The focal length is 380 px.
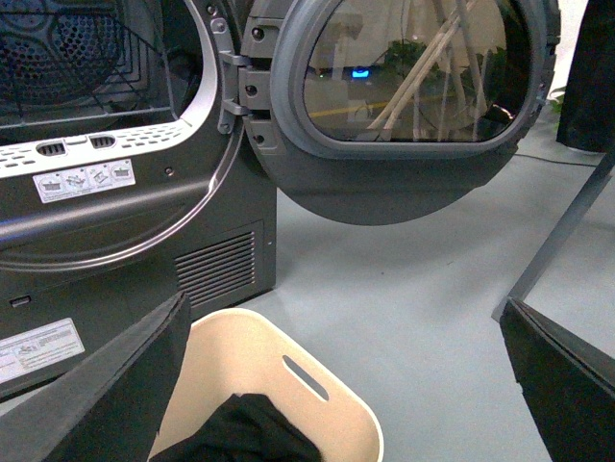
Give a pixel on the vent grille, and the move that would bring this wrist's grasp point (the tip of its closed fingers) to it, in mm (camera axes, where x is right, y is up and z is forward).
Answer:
[216,270], offset (-184, -47, 634)

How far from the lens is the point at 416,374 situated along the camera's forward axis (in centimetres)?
69.1

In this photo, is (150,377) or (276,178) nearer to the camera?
(150,377)

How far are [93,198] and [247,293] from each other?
364mm

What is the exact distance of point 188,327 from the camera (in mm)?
102

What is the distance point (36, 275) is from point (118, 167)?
7.70 inches

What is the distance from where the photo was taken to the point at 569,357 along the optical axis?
0.251 feet

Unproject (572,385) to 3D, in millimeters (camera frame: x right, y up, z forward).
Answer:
(53, -30, 76)

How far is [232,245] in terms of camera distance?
28.79 inches

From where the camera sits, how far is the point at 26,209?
502 millimetres

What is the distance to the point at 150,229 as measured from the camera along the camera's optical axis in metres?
0.61

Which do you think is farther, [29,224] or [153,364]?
[29,224]

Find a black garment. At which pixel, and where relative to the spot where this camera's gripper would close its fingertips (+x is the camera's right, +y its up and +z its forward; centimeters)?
(241, 434), offset (-9.5, -23.9, 39.4)

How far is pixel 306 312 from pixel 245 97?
46.3 centimetres

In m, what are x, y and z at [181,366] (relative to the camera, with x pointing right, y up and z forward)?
(-0.032, -0.032, 0.096)

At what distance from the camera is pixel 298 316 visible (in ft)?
2.67

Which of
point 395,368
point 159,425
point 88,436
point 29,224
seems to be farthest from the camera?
point 395,368

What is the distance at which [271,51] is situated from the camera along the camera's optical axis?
0.51 meters

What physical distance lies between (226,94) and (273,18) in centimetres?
12.8
